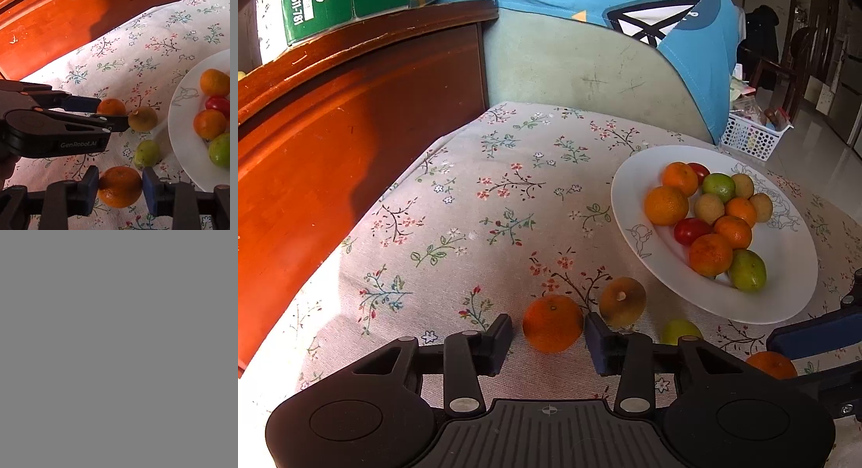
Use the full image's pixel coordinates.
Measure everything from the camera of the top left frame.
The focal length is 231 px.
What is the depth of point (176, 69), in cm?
29.2
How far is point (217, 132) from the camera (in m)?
0.19
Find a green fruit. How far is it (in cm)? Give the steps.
Pixel: (147, 154)
Opposite edges: (133, 156), (160, 151)
Span in the image = √((160 - 133)² + (156 - 151)²) = 27 px
True span ≈ 2.6 cm
Distance from the camera = focal length × true span / span in the image = 231 × 2.6 / 27 = 22.2 cm
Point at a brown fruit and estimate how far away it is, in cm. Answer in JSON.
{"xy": [142, 118], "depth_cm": 23.6}
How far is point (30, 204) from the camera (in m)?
0.08
